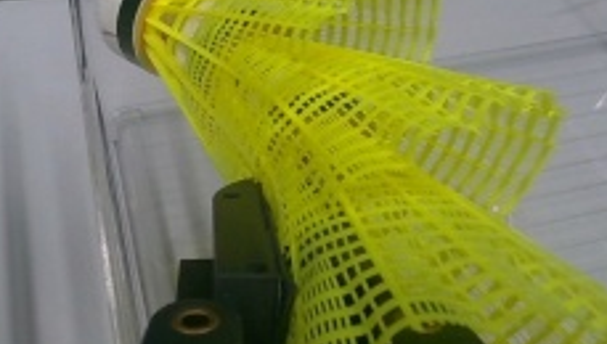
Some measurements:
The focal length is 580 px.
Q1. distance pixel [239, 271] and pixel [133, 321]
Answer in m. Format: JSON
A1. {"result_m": 0.112}

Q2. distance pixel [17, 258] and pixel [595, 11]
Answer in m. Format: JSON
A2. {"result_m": 0.275}

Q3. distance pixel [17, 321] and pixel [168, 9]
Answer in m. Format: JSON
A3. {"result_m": 0.107}

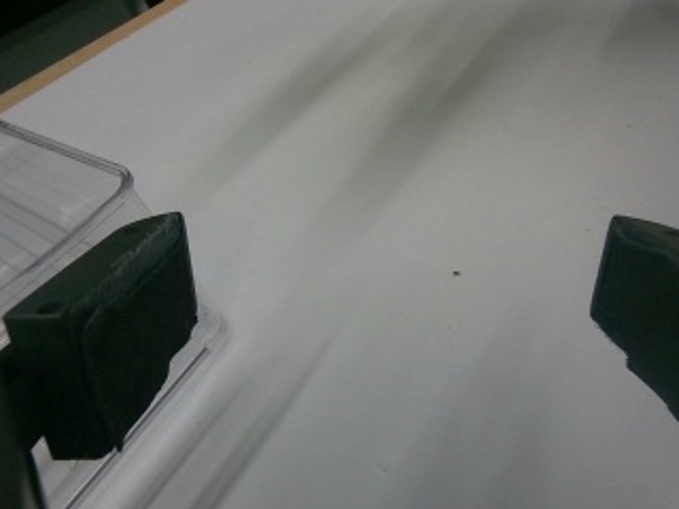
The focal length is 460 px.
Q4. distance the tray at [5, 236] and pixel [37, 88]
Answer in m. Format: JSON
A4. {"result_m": 0.264}

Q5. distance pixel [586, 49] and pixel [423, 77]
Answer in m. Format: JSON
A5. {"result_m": 0.099}

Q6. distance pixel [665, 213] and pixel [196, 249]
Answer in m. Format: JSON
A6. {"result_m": 0.207}

